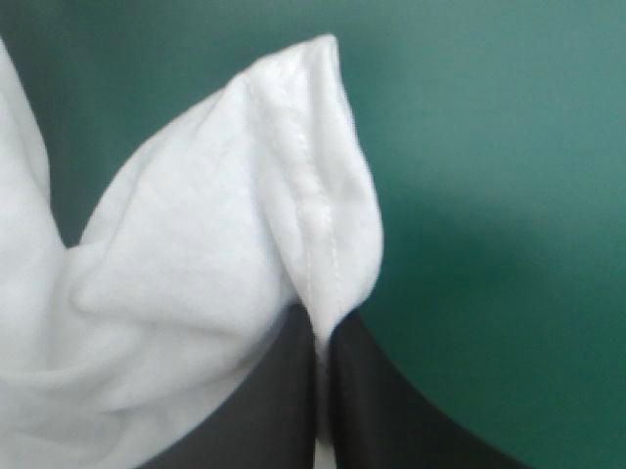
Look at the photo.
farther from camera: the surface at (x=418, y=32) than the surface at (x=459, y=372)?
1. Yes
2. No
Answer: 2
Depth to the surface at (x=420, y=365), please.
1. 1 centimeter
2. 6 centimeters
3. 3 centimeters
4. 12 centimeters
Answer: 4
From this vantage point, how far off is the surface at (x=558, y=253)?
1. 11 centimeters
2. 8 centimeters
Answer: 1
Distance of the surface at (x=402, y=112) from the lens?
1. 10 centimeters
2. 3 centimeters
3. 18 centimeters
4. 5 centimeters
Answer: 1
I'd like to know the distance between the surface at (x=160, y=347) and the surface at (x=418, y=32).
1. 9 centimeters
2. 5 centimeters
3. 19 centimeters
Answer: 1
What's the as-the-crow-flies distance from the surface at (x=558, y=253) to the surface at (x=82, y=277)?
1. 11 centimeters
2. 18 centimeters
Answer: 1
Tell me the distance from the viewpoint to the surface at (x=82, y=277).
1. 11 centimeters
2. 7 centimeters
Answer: 1
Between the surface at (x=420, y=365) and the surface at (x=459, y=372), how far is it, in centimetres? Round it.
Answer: 1 centimeter
